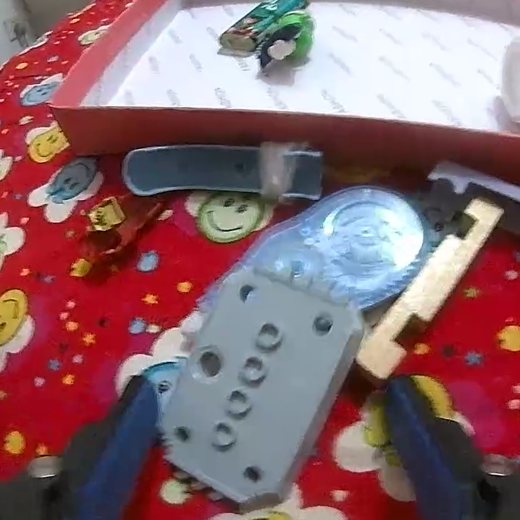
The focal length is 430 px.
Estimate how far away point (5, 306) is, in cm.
15.5
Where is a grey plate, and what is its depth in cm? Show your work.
Position in the image: (261, 391)
Edges: (189, 347), (329, 412)
Apparent size = sqrt((329 - 189)^2 + (412 - 347)^2) = 154 px
Physical size ≈ 4.4 cm
Distance from the camera = focal length * physical size / apparent size = 430 * 4.4 / 154 = 12.3 cm
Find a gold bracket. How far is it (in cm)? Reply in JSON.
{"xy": [435, 284], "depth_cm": 12.4}
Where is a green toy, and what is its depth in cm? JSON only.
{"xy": [289, 39], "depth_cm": 18.5}
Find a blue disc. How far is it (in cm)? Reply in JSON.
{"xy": [366, 238], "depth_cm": 13.5}
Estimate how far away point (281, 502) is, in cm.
10.7
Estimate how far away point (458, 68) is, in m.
0.190
